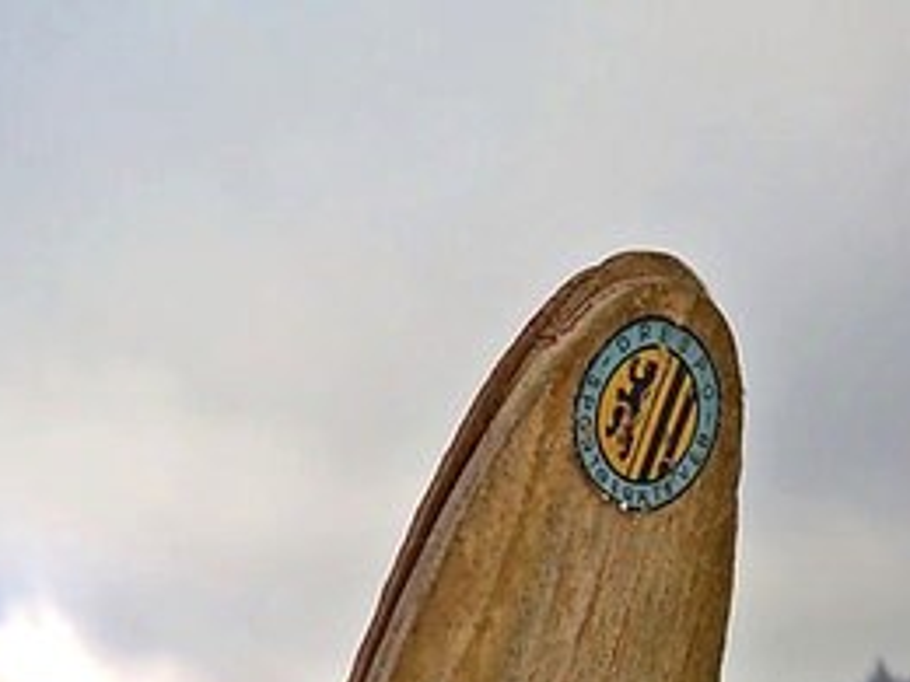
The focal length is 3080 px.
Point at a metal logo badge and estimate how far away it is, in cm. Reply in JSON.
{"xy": [649, 414], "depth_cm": 64.8}
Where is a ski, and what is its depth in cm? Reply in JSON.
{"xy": [537, 659], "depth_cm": 63.8}
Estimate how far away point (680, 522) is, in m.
0.657
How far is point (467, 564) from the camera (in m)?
0.628
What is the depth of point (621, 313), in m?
0.640
